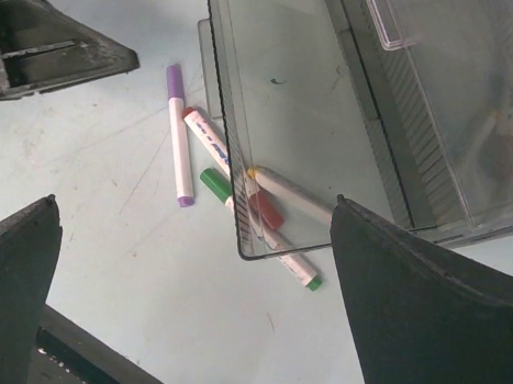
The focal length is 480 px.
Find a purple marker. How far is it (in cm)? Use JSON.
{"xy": [174, 74], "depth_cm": 41.1}
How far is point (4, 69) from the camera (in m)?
0.290
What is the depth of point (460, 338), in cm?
7.6
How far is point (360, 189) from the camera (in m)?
0.356
